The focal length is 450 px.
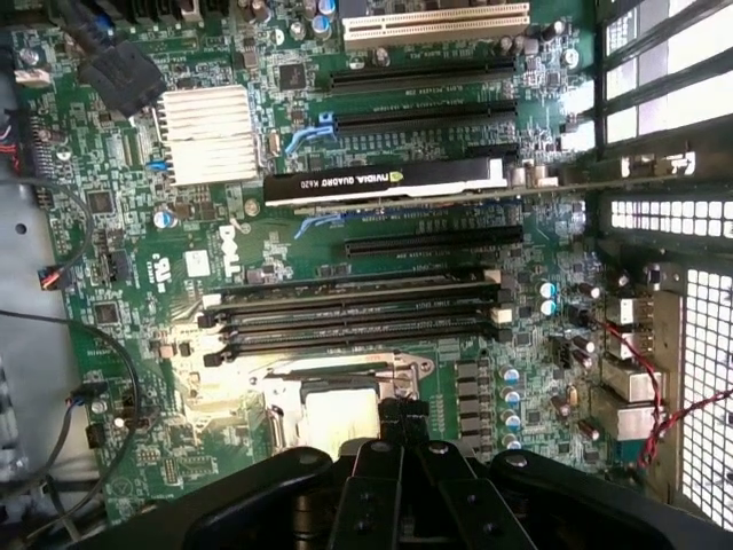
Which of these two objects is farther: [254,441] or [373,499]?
[254,441]

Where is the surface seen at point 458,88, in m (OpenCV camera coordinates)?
(0.046, -0.095, 0.223)

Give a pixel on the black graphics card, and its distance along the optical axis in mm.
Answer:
(389,181), 161 mm

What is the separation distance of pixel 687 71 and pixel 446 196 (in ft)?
0.327

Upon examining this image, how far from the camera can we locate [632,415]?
0.220 metres

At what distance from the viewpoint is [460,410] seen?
24.4 cm

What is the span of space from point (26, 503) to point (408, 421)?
0.908 feet

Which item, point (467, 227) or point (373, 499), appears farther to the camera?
point (467, 227)

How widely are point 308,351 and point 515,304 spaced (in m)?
0.114

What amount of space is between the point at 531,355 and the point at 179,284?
194 millimetres

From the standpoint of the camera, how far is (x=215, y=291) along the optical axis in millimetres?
240

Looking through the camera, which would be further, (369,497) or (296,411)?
(296,411)

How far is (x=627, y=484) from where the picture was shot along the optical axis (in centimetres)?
25.2

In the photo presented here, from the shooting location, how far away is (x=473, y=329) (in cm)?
23.8

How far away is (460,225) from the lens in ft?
0.768

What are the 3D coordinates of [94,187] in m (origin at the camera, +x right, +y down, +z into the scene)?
(-0.140, -0.048, 0.230)

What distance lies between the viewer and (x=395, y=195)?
0.537 ft

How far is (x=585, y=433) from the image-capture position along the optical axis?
0.246 meters

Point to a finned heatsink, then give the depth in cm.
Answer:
(206, 132), 21.7 cm
